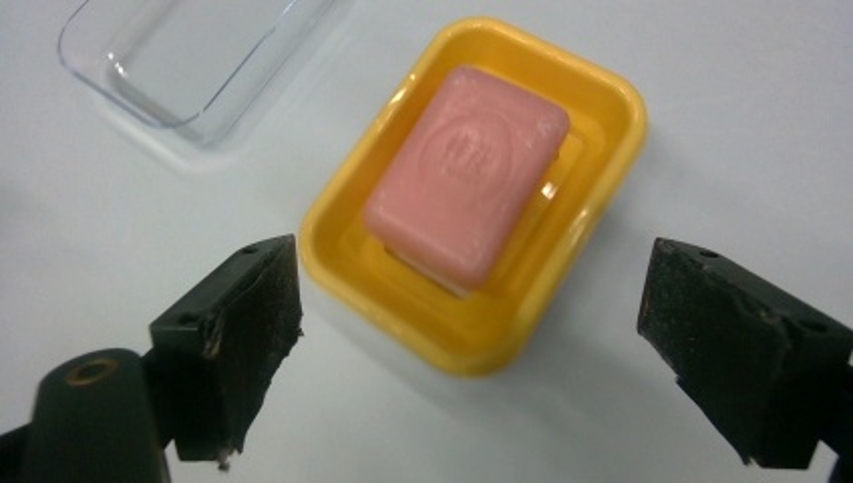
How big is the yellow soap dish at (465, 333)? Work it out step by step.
Actual size ≈ 12.8 cm
Edges: (382, 328), (565, 53)
Apparent size = √((565 - 382)² + (328 - 53)²) = 330 px
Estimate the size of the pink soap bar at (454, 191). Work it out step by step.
Actual size ≈ 7.8 cm
Edges: (412, 265), (514, 87)
Apparent size = √((514 - 412)² + (265 - 87)²) = 205 px
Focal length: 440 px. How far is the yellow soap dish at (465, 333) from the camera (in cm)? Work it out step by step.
Distance = focal length × actual size / apparent size = 440 × 12.8 / 330 = 17.1 cm
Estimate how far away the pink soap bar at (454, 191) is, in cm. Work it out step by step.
Distance = focal length × actual size / apparent size = 440 × 7.8 / 205 = 16.7 cm
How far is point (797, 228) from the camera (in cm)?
18.3
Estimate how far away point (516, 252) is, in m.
0.174
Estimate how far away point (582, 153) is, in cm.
18.6
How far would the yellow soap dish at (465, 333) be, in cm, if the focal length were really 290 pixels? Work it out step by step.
Distance = focal length × actual size / apparent size = 290 × 12.8 / 330 = 11.2 cm
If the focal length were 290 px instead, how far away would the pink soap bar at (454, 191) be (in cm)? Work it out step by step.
Distance = focal length × actual size / apparent size = 290 × 7.8 / 205 = 11.0 cm
